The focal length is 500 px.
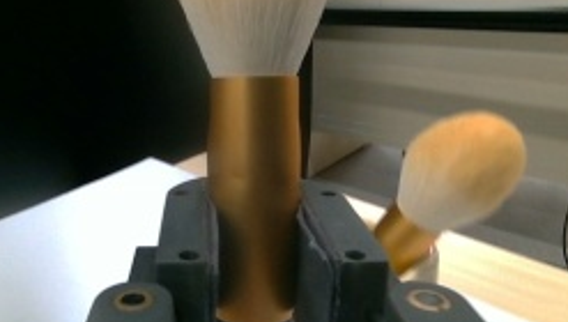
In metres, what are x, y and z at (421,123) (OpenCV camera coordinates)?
(0.404, -0.111, 1.592)

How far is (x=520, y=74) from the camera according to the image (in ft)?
4.483

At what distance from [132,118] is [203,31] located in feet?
4.652

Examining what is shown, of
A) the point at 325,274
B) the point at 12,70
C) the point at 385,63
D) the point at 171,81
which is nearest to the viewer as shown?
the point at 325,274

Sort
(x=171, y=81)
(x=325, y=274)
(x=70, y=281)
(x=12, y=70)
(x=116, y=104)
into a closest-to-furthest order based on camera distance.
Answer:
(x=325, y=274) < (x=70, y=281) < (x=12, y=70) < (x=116, y=104) < (x=171, y=81)

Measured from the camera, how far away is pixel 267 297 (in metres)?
0.088

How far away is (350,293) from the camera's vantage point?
0.073 m

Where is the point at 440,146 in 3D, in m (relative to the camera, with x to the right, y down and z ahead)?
(0.062, -0.006, 0.214)

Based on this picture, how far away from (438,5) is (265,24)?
1.101 metres

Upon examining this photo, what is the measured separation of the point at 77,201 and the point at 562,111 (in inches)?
47.50

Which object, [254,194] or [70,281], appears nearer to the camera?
[254,194]

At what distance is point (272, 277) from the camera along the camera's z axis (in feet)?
0.287

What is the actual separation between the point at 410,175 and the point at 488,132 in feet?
0.112

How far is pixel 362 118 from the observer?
172.7cm

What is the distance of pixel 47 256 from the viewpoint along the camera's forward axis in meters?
0.444

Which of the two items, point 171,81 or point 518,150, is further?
point 171,81

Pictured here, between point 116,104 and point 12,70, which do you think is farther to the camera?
point 116,104

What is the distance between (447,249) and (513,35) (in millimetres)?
1055

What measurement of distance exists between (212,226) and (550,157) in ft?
4.833

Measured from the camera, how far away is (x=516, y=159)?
210 mm

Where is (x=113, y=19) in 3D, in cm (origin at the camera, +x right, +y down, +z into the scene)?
(-46.8, -38.9, 133.9)

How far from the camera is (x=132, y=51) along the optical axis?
1390 millimetres

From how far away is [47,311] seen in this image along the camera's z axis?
372mm
